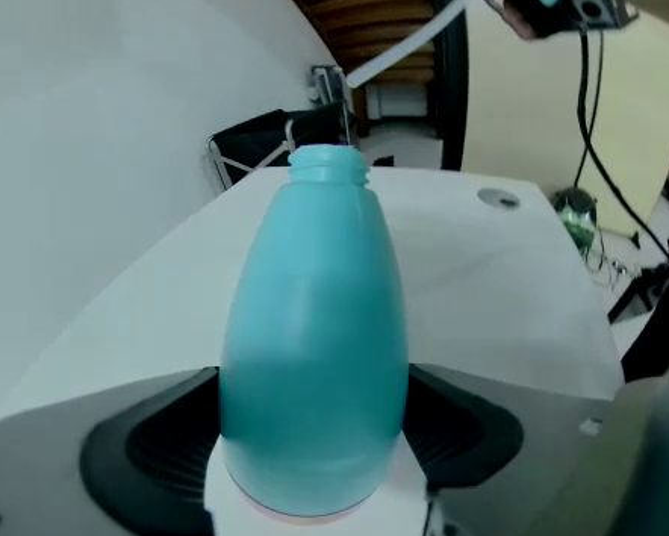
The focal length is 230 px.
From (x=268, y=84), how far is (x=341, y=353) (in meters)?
1.893

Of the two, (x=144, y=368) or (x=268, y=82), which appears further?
(x=268, y=82)

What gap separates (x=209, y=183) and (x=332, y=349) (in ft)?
4.368

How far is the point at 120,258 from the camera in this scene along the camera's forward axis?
72.3cm

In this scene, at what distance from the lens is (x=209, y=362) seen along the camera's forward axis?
177 millimetres

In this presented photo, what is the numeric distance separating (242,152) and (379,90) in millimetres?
3797

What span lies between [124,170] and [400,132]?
3689 mm

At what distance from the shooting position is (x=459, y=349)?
0.165m

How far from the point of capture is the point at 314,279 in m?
0.061

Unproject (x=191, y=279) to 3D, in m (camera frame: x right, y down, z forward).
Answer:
(-0.184, 0.016, 0.262)

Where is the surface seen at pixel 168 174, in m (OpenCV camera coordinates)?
(-0.772, -0.435, 0.856)

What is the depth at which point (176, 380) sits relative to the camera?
0.059 metres

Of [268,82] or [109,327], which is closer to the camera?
[109,327]

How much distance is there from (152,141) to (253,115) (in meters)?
0.753

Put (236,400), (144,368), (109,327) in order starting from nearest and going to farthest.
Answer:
(236,400) → (144,368) → (109,327)

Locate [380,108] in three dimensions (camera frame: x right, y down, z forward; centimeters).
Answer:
(92.3, -297.1, 370.6)

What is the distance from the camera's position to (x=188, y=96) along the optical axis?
0.819 meters

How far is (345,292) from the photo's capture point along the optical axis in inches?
2.41

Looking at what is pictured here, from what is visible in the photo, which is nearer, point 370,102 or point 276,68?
point 276,68

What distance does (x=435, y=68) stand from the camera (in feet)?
7.185

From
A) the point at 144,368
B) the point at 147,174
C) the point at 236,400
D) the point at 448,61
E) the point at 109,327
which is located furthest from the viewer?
the point at 448,61

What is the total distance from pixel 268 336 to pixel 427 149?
3240 millimetres

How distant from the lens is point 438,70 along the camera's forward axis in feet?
7.153
